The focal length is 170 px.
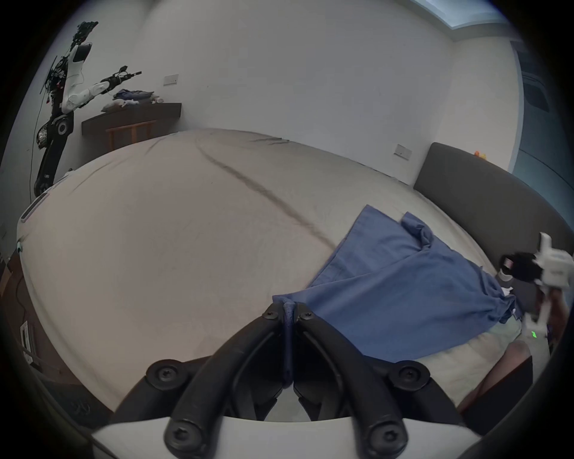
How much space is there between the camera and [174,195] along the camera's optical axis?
0.282m

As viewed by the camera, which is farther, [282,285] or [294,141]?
[294,141]

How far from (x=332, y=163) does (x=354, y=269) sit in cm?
78.8

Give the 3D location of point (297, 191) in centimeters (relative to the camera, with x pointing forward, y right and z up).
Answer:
(41.7, 2.5, 9.8)

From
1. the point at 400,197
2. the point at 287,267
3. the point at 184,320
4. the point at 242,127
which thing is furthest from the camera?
the point at 242,127

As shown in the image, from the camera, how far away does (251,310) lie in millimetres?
156

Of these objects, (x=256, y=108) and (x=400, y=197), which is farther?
(x=256, y=108)

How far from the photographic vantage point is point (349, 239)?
0.291 metres

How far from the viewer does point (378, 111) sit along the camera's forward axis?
1008 millimetres

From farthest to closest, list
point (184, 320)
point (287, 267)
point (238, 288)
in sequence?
point (287, 267) > point (238, 288) > point (184, 320)

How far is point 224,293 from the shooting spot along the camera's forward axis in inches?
6.43

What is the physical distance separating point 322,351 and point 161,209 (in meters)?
0.308

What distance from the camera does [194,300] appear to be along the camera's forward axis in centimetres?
14.7

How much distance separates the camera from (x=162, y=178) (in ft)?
1.071

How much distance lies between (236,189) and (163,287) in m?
0.254

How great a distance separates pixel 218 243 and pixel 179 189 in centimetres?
18.8

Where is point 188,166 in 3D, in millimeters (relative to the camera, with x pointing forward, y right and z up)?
(410, -281, 181)

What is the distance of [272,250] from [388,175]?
1.502 meters

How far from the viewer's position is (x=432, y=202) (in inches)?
39.73

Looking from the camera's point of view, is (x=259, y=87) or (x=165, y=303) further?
(x=259, y=87)

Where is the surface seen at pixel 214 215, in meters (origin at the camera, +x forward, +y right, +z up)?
(0.262, -0.120, 0.024)

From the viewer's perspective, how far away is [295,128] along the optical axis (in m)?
1.177

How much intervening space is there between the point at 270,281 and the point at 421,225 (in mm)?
449
